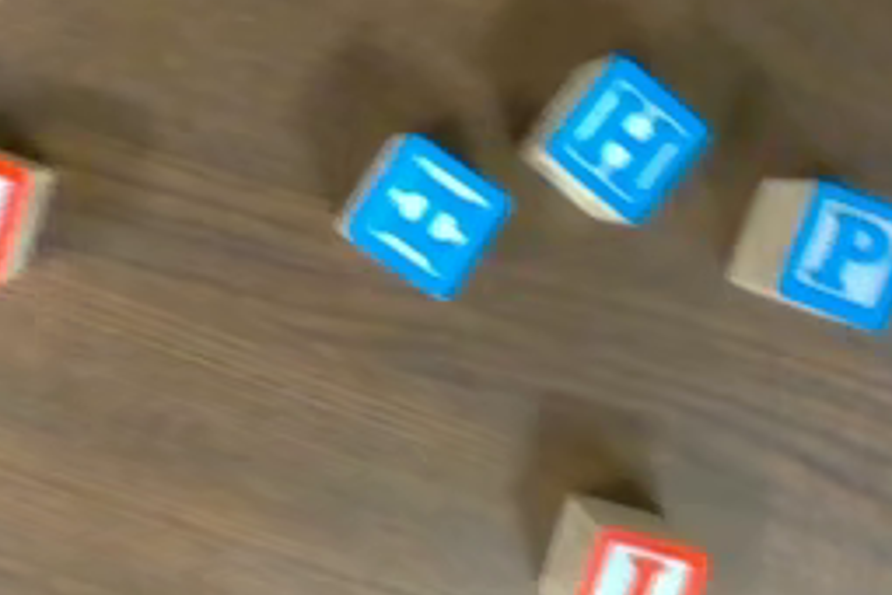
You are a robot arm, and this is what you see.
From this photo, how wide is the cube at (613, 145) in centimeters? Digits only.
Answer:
3.6
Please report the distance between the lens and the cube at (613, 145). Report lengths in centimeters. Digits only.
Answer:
27.5
